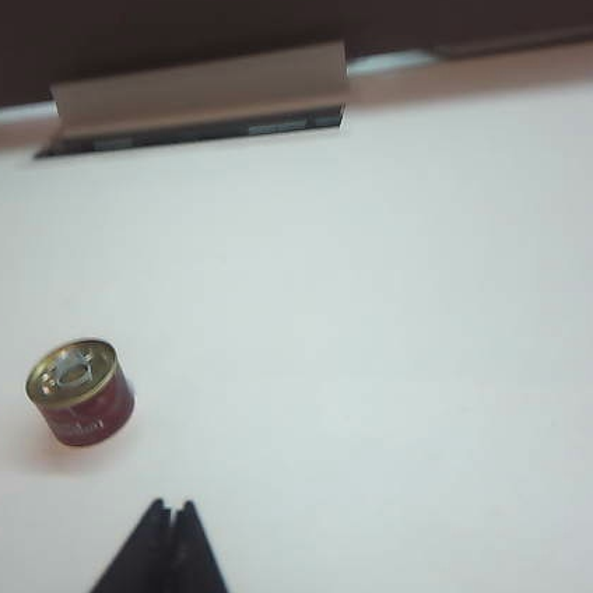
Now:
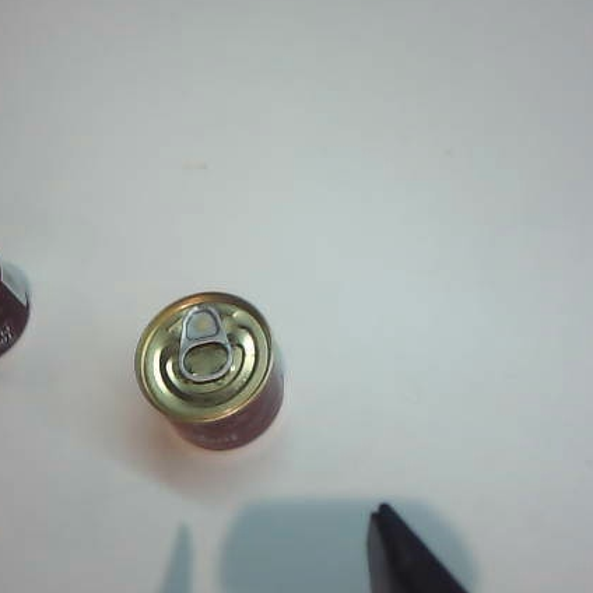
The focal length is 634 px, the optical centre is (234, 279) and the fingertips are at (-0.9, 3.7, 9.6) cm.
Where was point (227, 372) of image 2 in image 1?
[87, 379]
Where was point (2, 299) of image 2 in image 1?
out of view
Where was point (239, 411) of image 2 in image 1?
[97, 393]
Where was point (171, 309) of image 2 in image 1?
[49, 357]
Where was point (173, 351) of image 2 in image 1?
[53, 376]
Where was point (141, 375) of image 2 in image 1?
[32, 392]
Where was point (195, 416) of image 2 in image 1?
[68, 402]
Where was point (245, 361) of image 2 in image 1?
[98, 370]
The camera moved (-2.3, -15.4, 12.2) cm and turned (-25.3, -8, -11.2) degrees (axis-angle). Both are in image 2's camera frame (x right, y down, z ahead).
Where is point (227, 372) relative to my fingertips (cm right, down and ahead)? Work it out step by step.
Match in image 1: (87, 379)
Lens distortion: small
Corrected for the turn = (87, 379) rotated by (25.3, 8, 11.2) degrees = (186, 73)
Shift in y = 73 - 372 = -299 px
Pixels from centre = 73 - 279 = -206 px
Depth = (focal length · move down - pixels from centre · move ahead) / shift = (634 · (-15.4) - (-206) · 12.2) / (-299) = (-9763.6 - (-2513.2)) / (-299) = -7250.4 / (-299) = 24.2 cm
Right of the camera = (x - centre x) · depth / focal length = (227 - 234) · 24.2 / 634 = -0.3 cm
Down from the camera = (y - centre y) · depth / focal length = (372 - 279) · 24.2 / 634 = 3.5 cm
Offset = (right, down, depth) - fingertips = (-0.3, 3.5, 24.2) - (-0.9, 3.7, 9.6) = (0.6, -0.2, 14.6) cm
Is that point where the fingertips would close? no
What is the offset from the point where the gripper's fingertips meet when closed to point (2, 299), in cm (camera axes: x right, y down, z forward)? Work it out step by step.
Match in image 1: out of view, so can't triangulate
Estimated depth ≈ 29.1 cm
Right of the camera = (x - centre x) · depth / focal length = (2 - 234) · 29.1 / 634 = -10.6 cm
Down from the camera = (y - centre y) · depth / focal length = (299 - 279) · 29.1 / 634 = 0.9 cm
Offset = (right, down, depth) - fingertips = (-10.6, 0.9, 29.1) - (-0.9, 3.7, 9.6) = (-9.7, -2.8, 19.5) cm
Is that point where the fingertips would close? no
